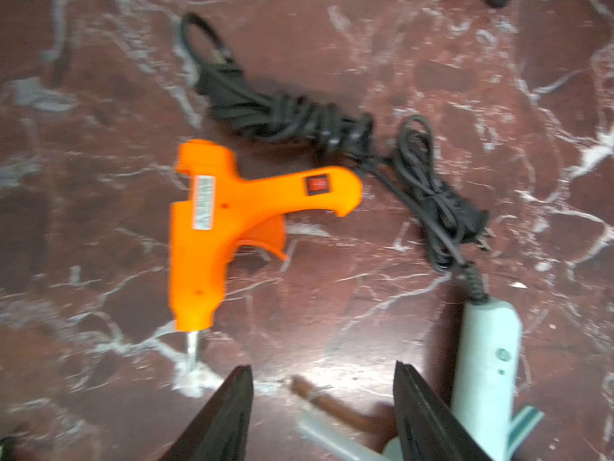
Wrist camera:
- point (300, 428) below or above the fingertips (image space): Below.
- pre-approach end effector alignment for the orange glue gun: 5.3 cm left, 2.8 cm up.
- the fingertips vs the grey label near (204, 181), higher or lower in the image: Lower.
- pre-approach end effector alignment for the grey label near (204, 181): 6.7 cm left, 4.4 cm up.
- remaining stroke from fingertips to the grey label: 8.0 cm.
